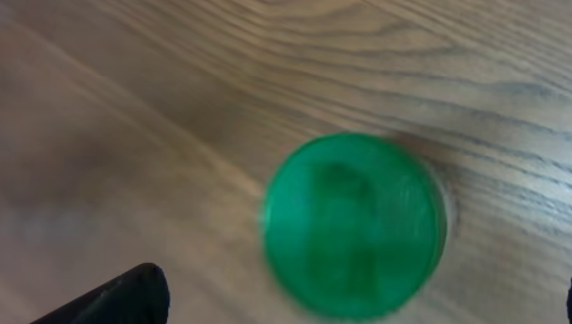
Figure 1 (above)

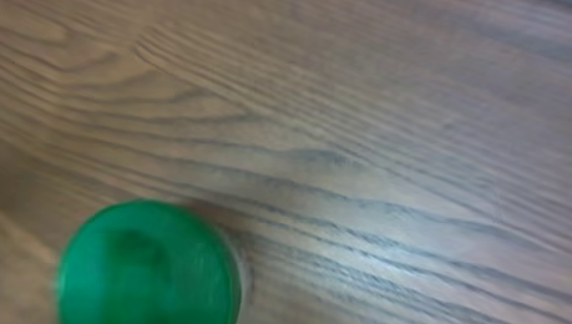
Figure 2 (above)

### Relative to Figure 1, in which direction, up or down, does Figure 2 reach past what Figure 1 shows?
Up

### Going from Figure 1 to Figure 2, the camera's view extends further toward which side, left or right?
Right

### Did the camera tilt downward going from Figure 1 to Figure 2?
No

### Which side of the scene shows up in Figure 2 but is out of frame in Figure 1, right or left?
Right

